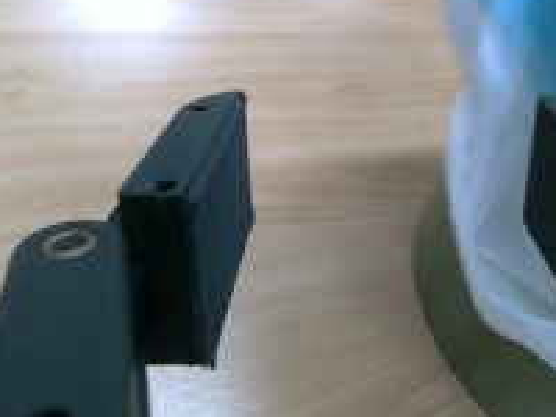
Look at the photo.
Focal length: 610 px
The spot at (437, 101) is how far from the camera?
approximately 13.8 in
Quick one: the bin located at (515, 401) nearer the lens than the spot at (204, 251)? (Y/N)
N
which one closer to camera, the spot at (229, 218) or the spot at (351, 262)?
the spot at (229, 218)
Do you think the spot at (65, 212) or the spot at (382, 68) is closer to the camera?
the spot at (65, 212)
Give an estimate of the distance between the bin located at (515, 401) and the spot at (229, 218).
approximately 6.7 in
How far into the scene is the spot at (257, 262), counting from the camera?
approximately 9.8 in
